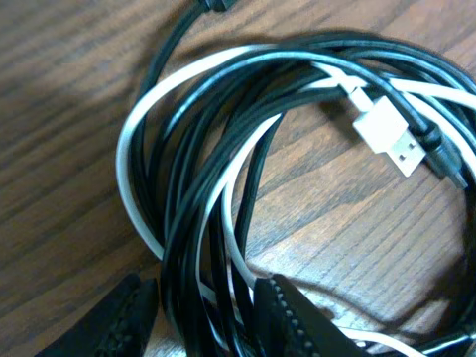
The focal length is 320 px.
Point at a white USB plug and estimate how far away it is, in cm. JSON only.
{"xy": [380, 125], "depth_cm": 10.7}
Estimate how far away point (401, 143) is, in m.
0.115
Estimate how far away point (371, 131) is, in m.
0.107
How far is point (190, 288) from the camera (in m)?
0.099
